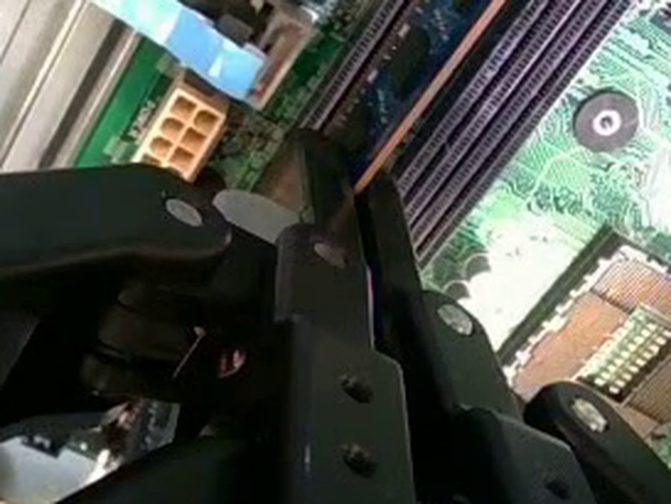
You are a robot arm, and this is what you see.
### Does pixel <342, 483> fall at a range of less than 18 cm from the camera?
Yes

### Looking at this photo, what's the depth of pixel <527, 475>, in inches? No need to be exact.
4 in

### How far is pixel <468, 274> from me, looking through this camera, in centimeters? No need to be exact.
20 cm

